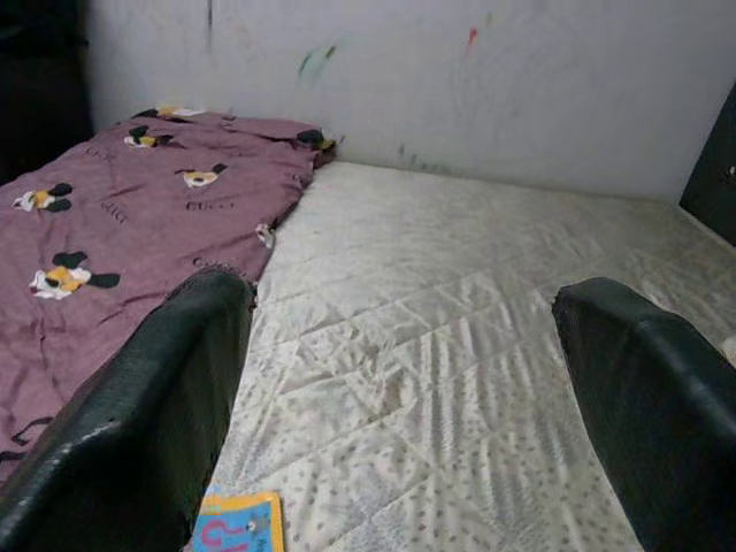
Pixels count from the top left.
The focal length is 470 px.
Given the point at (627, 262) and the point at (206, 35), return the one farther from the camera. The point at (206, 35)
Depth of the point at (269, 236) from the viewer? Approx. 0.942 m
The point at (568, 208): less than 2.6 m from camera? Yep
Is the point at (313, 323) out past 1.3 m from the camera? Nope
How far off is the point at (269, 236) from the point at (206, 35)? Approx. 0.773 m
Is the point at (568, 259) further back in the scene than the point at (368, 506)? Yep
Kindly provide the distance between the point at (368, 506) and the point at (313, 323). Approx. 0.315 m
What is the Euclidean distance between the point at (627, 262) and the point at (568, 259)? Approx. 0.142 m
